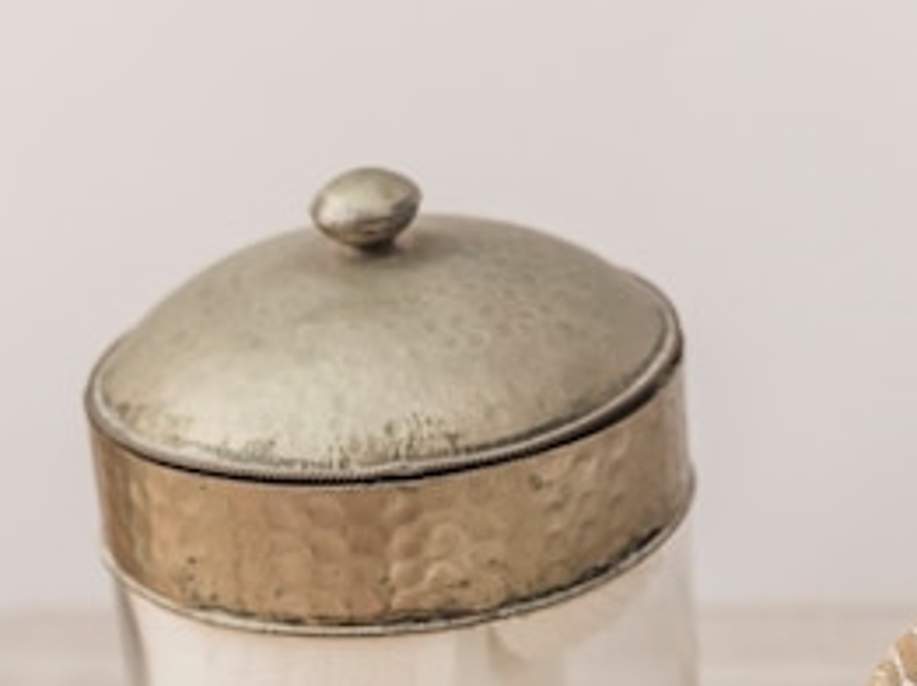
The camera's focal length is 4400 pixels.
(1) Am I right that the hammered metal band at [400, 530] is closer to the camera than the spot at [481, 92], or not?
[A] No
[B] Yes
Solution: B
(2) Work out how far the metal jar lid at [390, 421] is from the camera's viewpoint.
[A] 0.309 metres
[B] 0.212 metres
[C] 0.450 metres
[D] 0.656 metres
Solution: D
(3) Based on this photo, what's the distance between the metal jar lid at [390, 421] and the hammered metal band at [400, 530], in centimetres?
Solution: 1.6 centimetres
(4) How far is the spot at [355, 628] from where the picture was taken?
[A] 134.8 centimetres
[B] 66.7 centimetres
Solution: B
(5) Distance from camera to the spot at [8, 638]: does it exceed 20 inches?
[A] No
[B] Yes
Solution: B
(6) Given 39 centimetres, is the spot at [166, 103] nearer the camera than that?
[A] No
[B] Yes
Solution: A
